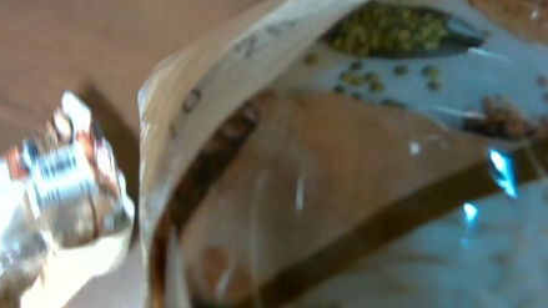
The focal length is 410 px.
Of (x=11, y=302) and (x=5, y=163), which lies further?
(x=5, y=163)

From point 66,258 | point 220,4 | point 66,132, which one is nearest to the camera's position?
point 66,258

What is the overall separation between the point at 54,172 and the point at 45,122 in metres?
0.047

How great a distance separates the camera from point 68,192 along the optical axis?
292 millimetres

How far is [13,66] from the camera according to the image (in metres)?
0.330

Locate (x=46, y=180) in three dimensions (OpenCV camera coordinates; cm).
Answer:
(-15.9, 1.8, 30.0)

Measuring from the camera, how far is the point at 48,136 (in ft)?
1.062

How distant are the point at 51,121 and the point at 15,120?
0.027 m

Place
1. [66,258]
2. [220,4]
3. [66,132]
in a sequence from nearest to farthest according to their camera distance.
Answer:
[66,258] → [66,132] → [220,4]

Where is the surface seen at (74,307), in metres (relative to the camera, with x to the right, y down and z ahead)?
(-0.144, 0.111, 0.313)

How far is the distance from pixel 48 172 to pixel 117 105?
0.069m

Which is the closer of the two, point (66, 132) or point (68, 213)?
point (68, 213)

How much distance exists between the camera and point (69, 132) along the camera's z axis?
0.314m

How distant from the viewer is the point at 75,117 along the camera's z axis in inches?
12.12

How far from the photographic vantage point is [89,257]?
26.8 cm

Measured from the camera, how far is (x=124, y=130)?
328mm

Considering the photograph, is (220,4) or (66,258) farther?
(220,4)

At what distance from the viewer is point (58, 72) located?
331mm

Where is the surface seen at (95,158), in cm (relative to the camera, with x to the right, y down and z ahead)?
(-12.7, 0.3, 30.4)

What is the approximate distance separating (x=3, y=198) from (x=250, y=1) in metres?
0.239

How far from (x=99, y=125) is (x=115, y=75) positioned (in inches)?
1.64

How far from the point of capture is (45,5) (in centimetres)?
33.6

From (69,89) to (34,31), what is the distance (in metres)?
0.055
